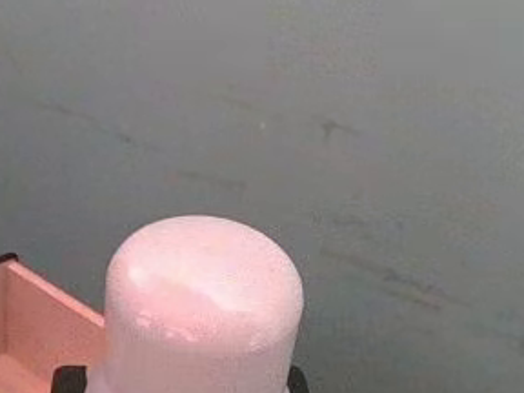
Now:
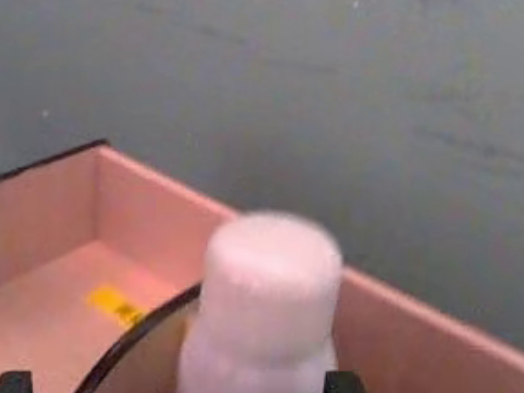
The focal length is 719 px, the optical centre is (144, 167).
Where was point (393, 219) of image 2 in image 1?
[302, 335]
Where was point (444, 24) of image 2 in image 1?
[345, 152]
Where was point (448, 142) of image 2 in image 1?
[352, 265]
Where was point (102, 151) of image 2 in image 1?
[12, 266]
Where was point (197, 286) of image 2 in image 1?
out of view
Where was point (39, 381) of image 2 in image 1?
out of view
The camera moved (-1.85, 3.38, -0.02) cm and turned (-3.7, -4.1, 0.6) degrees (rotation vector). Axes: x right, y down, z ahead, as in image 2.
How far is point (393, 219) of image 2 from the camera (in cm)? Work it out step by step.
Same point in image 1: (302, 335)
Lens distortion: small
Without the rotation = (302, 335) rotated by (3.7, 4.1, -0.6) degrees = (356, 287)
Disparity in y = 287 - 219 = 68 px
Pixels from centre = 287 - 167 = 120 px
Depth = (focal length * move down - pixels from centre * move ahead) / disparity = (719 * 3.38 - 120 * (-0.02)) / 68 = (2430.22 - (-2.4)) / 68 = 2432.62 / 68 = 35.8 cm
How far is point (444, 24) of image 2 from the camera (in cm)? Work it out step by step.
Same point in image 1: (345, 152)
Lens distortion: small
Without the rotation = (345, 152) rotated by (3.7, 4.1, -0.6) degrees = (402, 102)
Disparity in y = 102 - 24 = 78 px
Pixels from centre = 102 - 167 = -65 px
Depth = (focal length * move down - pixels from centre * move ahead) / disparity = (719 * 3.38 - (-65) * (-0.02)) / 78 = (2430.22 - 1.3) / 78 = 2428.92 / 78 = 31.1 cm
